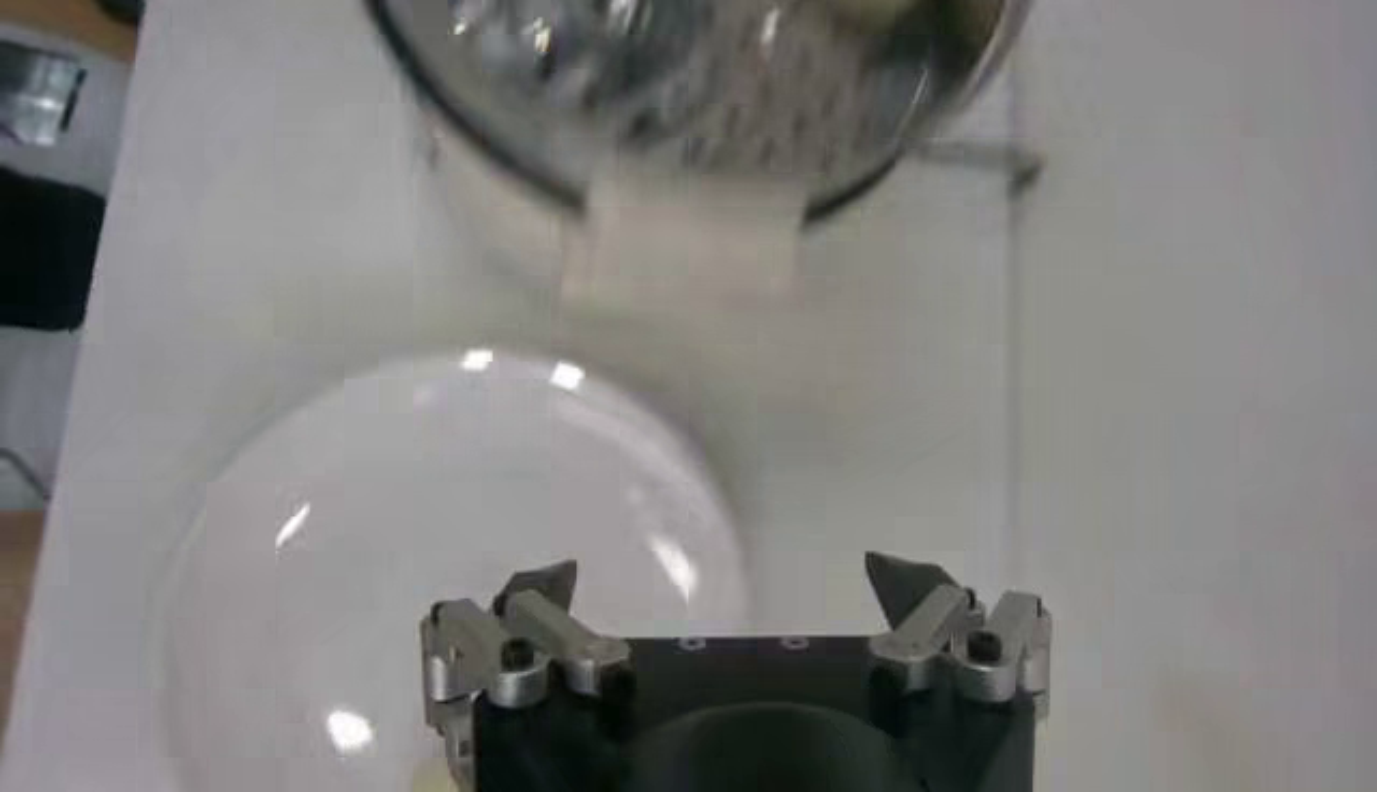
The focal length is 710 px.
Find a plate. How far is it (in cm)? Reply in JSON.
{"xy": [280, 603], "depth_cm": 38.0}
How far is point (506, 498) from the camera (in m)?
0.419
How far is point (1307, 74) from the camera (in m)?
0.342
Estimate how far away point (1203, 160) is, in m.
0.389
